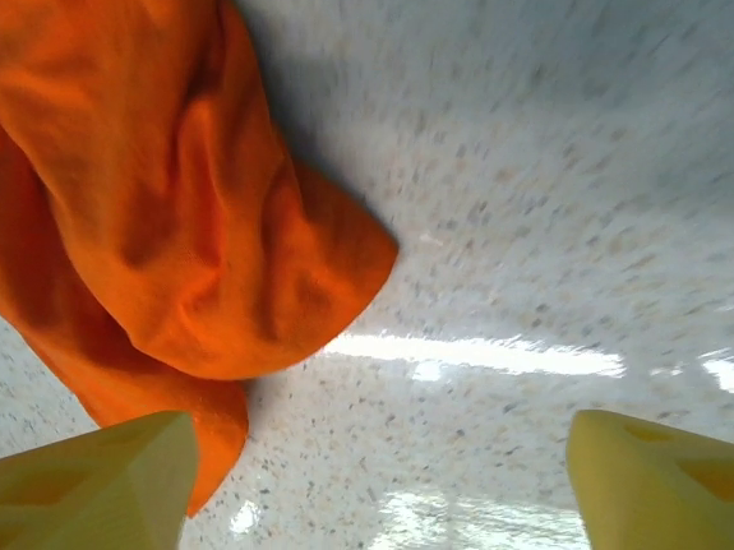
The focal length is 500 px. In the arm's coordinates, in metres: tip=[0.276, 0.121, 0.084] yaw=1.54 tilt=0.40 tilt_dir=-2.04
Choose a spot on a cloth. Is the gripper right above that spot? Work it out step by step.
Cloth: at (148, 234)
Spot straight below the gripper: (461, 294)
Gap right in the picture ≈ -0.089 m
Gap up in the picture ≈ 0.021 m
Picture right, in the arm's axes = (cos(yaw), sin(yaw)) = (cos(1.54), sin(1.54)) = (0.031, 1.000)
Picture up, in the arm's axes = (-sin(yaw), cos(yaw)) = (-1.000, 0.031)
Move = gap right × picture right + gap up × picture up = -0.089 × (0.031, 1.000) + 0.021 × (-1.000, 0.031) = (-0.024, -0.088) m
New position = tip + move = (0.276, 0.121) + (-0.024, -0.088) = (0.252, 0.033) m
Distance to move = √((-0.024)² + (-0.088)²) = 0.091 m
Lined up (within 0.02 m)? 0.091 ≥ 0.02, so no
